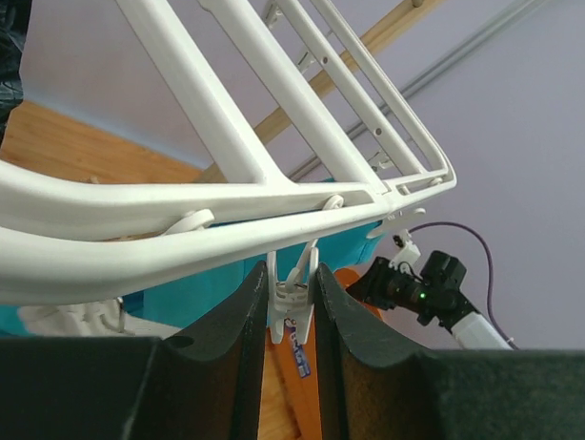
Find the distance between the spot at pixel (92, 121) and the spot at pixel (208, 257).
[A] 46.5 centimetres
[B] 124.1 centimetres
[C] 76.0 centimetres
Answer:
C
Does the spot at pixel (208, 257) or the spot at pixel (489, 395) sit farther from the camera?
[A] the spot at pixel (489, 395)
[B] the spot at pixel (208, 257)
Answer:
B
The spot at pixel (535, 215) — depth?
[A] 110.1 centimetres
[B] 155.8 centimetres
[C] 77.8 centimetres
Answer:
C
Of the spot at pixel (92, 121) and the spot at pixel (400, 325), which lies nearer to the camera?
[A] the spot at pixel (92, 121)
[B] the spot at pixel (400, 325)
Answer:
A
Camera distance of the spot at pixel (148, 165)?
[A] 43.4 centimetres
[B] 78.1 centimetres
Answer:
B
What is the depth value of the spot at pixel (114, 159)?
[A] 71.5 centimetres
[B] 308.0 centimetres
[C] 639.4 centimetres
[D] 148.3 centimetres
Answer:
A
